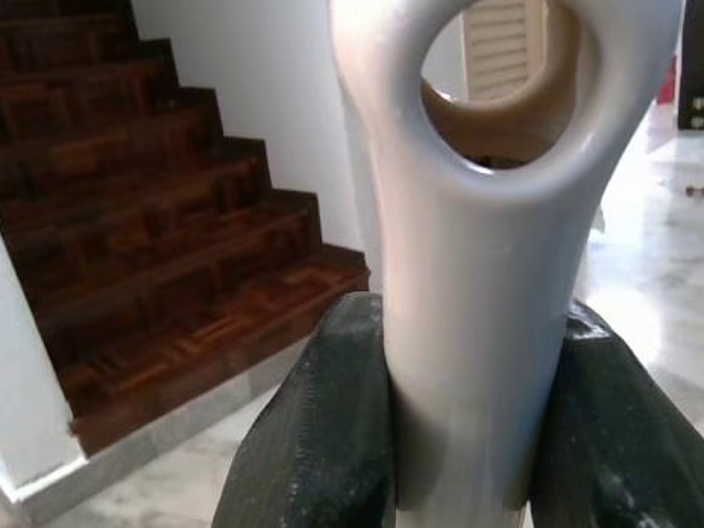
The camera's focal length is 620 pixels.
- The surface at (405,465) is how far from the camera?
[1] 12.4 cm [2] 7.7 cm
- 2
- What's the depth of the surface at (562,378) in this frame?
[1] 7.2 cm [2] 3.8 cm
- 1
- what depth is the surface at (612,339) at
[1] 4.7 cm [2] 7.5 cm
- 2
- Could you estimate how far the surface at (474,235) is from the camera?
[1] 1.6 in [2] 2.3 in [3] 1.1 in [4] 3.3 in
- 2
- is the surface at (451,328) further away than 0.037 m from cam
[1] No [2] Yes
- 2
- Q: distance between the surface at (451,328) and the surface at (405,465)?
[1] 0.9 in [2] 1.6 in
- 1
